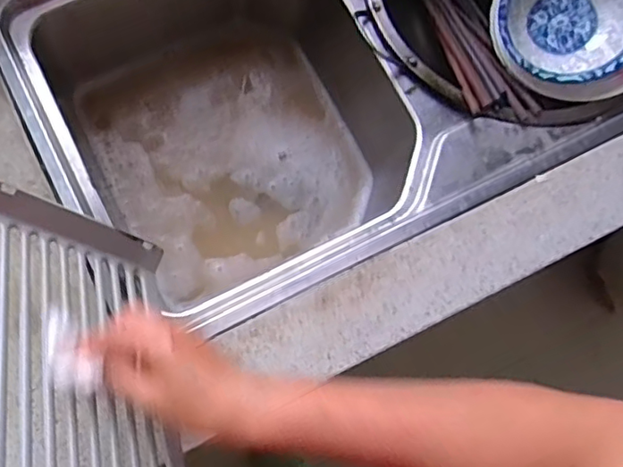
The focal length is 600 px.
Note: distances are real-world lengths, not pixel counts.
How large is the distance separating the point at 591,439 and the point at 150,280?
375 mm

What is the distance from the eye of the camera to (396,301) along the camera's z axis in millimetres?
575

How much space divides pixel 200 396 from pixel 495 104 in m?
0.439

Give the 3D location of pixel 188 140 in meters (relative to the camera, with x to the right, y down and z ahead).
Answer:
(-0.165, -0.121, 0.759)

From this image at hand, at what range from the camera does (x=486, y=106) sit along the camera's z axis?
646 mm

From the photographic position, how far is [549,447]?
0.364 m

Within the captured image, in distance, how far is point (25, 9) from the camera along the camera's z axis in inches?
23.13

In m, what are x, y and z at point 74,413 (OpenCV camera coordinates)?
(-0.172, 0.130, 0.410)

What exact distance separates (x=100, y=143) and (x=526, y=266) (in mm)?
512

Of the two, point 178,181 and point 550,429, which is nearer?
point 550,429

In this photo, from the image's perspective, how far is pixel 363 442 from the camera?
0.387 metres

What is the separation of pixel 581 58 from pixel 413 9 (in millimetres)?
200

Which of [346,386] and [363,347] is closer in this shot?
[346,386]

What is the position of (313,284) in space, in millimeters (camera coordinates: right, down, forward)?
(-3, 48, 564)

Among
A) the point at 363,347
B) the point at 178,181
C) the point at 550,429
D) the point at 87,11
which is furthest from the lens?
the point at 178,181

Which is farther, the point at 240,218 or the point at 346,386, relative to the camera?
the point at 240,218

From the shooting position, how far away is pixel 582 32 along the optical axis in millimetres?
685

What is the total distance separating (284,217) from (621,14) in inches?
16.49

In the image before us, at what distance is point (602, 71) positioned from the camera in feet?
2.129

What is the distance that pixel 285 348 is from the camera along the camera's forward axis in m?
0.552

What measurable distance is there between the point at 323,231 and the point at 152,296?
27.0 cm

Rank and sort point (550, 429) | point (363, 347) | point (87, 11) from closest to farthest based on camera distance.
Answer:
point (550, 429) < point (363, 347) < point (87, 11)

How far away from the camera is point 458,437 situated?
38.0 cm
